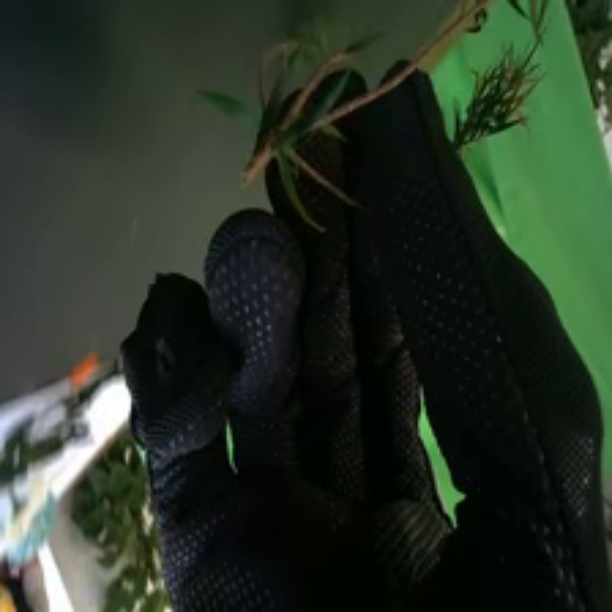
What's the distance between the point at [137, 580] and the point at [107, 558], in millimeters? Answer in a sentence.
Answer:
In the real scene, the point at [137, 580] and the point at [107, 558] are separated by 279 millimeters, point to point.
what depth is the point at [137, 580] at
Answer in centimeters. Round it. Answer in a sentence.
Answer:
The point at [137, 580] has a depth from the camera of 278 centimeters.
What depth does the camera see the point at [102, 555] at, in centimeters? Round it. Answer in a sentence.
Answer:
Along the camera's viewing axis, the point at [102, 555] is 270 centimeters out.
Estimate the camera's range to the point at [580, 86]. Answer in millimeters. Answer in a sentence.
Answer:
The distance from the camera to the point at [580, 86] is 1070 millimeters.
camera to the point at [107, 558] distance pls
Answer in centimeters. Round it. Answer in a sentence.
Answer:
The point at [107, 558] lies at roughly 272 centimeters from the camera.
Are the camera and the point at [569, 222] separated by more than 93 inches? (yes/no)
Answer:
No.
